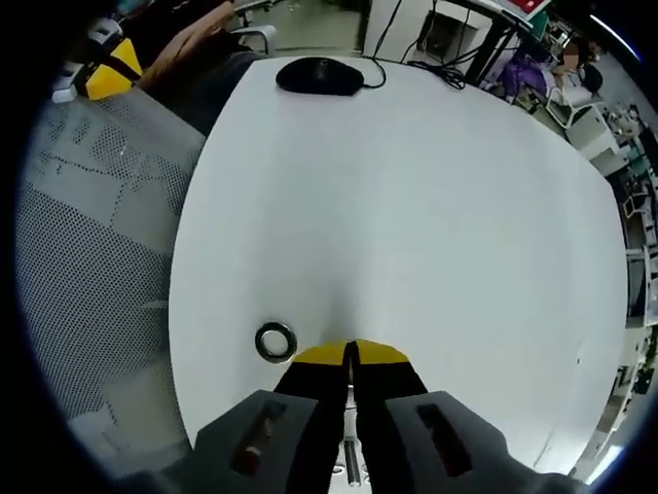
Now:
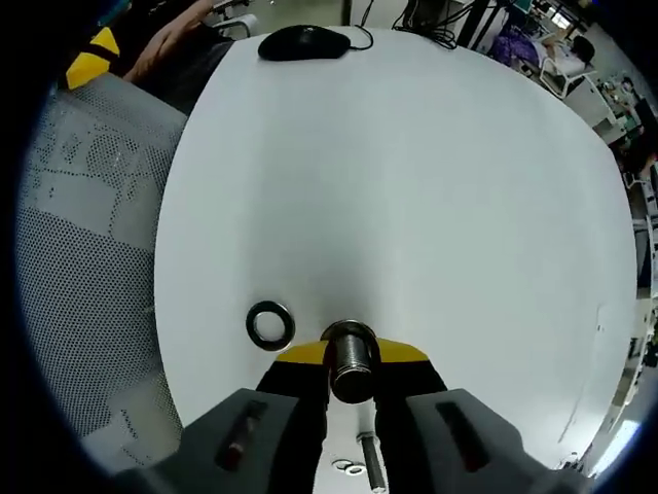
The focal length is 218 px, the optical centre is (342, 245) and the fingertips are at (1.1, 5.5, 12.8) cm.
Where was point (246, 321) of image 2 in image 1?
[254, 338]
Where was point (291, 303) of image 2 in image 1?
[293, 322]
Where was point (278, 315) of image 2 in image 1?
[283, 334]
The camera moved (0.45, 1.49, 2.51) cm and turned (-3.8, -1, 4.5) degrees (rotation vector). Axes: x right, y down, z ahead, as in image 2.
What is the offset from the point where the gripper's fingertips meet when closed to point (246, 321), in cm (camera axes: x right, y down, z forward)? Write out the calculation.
In image 1: (254, 338)
Lens distortion: significant, but it mostly cancels in the depth
Corrected for the turn = (254, 338) rotated by (3.8, 1, -4.5) degrees = (267, 327)
Shift in x = 267 - 246 = 21 px
Pixels from centre = 267 - 342 = -75 px
Depth = (focal length × move right - pixels from centre × move ahead) / shift = (218 × 0.45 - (-75) × 2.51) / 21 = (98.1 - (-188.25)) / 21 = 286.35 / 21 = 13.6 cm
Right of the camera ≈ -6.8 cm
Down from the camera ≈ 5.4 cm
Offset = (right, down, depth) - fingertips = (-6.8, 5.4, 13.6) - (1.1, 5.5, 12.8) = (-7.9, -0.1, 0.8) cm
Would the fingertips close on that exact spot? no
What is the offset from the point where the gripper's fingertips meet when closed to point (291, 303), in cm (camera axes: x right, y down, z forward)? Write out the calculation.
In image 1: (293, 322)
Lens distortion: too large to triangulate
Depth by eye ≈ 14.1 cm
Right of the camera ≈ -3.5 cm
Down from the camera ≈ 3.9 cm
Offset = (right, down, depth) - fingertips = (-3.5, 3.9, 14.1) - (1.1, 5.5, 12.8) = (-4.6, -1.6, 1.3) cm
Would the fingertips close on that exact spot? maybe
